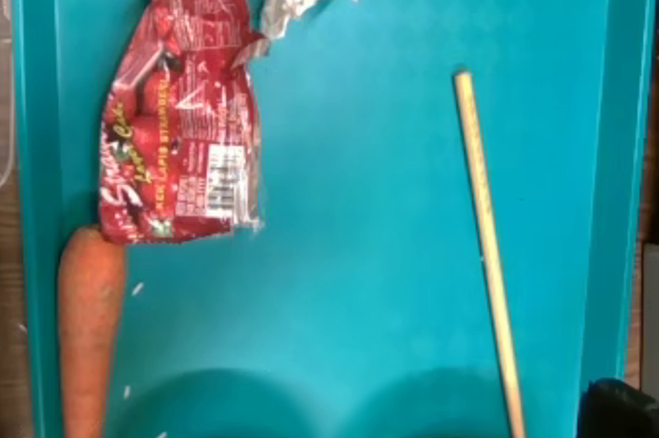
1. Which half of the picture (left or right) would you mask so that the snack wrapper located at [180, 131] disappears?
left
2. From the wrist camera's view, if the gripper slides right, is it moving away from or toward the snack wrapper?
away from
3. Suppose a hand presses on the camera-view left side of the carrot and shoves it sideways; will the carrot go away from the gripper or toward the gripper?
toward the gripper
4. Say the carrot is blown leftward. Does it drift toward the middle or the edge of the image?
the edge
